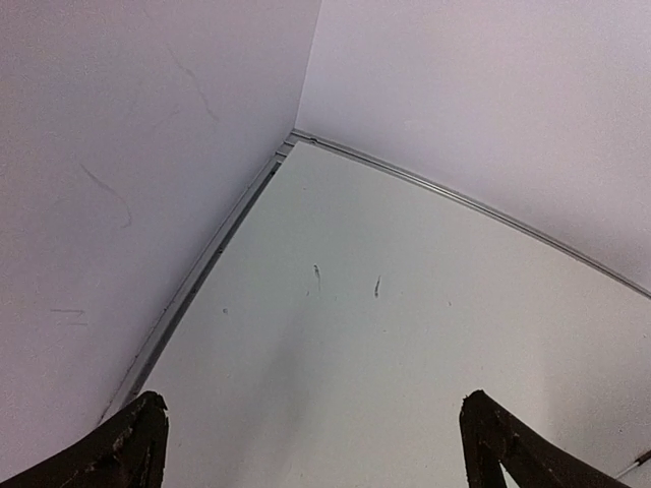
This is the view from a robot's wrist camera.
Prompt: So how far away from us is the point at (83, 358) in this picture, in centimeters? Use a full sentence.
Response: The point at (83, 358) is at a depth of 18.3 cm.

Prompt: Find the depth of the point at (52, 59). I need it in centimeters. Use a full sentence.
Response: Measured from the camera, the point at (52, 59) is 9.5 cm away.

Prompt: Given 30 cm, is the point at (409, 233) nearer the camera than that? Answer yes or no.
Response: No.

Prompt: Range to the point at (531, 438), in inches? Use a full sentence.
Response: In this image, the depth of the point at (531, 438) is roughly 2.4 in.

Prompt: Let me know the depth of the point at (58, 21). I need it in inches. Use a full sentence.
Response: In camera coordinates, the point at (58, 21) has a depth of 3.5 in.

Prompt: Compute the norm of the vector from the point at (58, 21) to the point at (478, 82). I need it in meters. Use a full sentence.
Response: Going straight from the point at (58, 21) to the point at (478, 82) covers 0.442 m.

